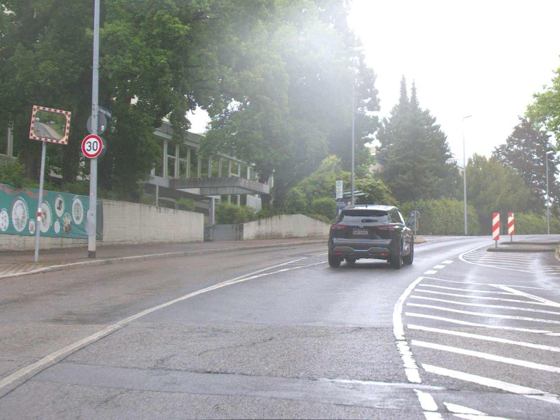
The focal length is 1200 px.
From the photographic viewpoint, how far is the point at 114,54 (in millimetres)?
33279

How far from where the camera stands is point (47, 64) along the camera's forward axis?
35128mm

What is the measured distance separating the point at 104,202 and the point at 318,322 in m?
26.3

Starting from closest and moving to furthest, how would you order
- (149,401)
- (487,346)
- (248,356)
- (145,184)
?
1. (149,401)
2. (248,356)
3. (487,346)
4. (145,184)

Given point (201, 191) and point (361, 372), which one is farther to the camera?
point (201, 191)

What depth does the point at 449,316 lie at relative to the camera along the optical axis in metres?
16.0

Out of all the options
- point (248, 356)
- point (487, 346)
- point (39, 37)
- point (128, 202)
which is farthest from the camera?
point (128, 202)

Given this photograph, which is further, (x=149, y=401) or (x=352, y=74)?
(x=352, y=74)

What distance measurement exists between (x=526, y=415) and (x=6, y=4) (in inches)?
1133

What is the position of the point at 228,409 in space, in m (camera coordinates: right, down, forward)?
(-0.36, 1.41, 8.53)

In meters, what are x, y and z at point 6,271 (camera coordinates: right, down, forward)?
(-5.47, 1.22, 23.97)

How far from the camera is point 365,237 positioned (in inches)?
1152

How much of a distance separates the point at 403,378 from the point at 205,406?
2.09m

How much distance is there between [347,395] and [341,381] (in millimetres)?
889

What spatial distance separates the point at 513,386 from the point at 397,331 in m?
4.65

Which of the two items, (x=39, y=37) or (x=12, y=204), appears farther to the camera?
(x=39, y=37)

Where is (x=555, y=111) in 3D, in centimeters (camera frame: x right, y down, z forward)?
(1740, -614, 7565)

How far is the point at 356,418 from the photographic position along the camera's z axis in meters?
8.18

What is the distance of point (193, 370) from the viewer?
10565 millimetres

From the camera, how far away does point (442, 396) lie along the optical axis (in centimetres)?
914

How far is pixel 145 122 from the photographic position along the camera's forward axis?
44951 millimetres

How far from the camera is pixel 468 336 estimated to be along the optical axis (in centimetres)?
1335

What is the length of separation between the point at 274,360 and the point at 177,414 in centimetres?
295
